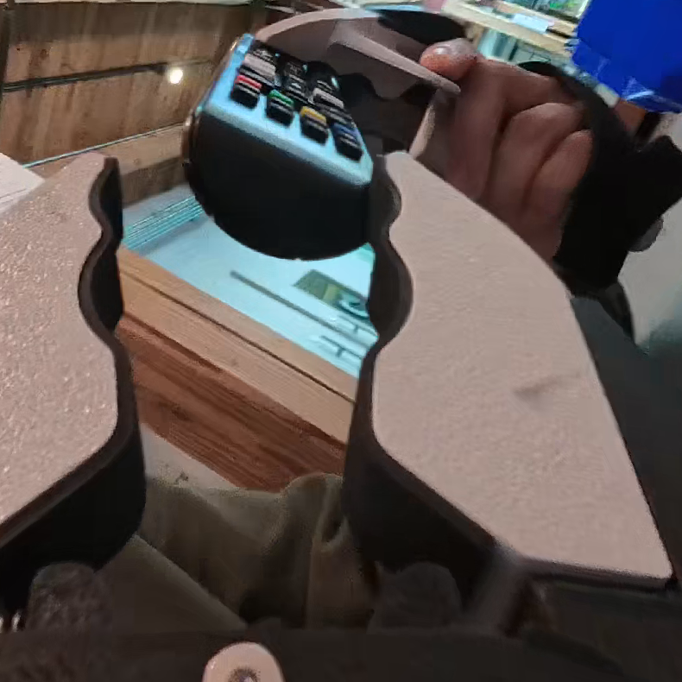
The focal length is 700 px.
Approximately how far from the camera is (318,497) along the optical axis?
49.2 cm

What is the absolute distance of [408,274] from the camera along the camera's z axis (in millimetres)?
97

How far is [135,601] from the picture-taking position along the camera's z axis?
429 mm

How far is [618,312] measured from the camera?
31.7 centimetres

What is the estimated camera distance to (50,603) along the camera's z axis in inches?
2.39

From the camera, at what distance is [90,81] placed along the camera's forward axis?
159.53 inches

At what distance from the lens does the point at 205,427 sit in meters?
1.075
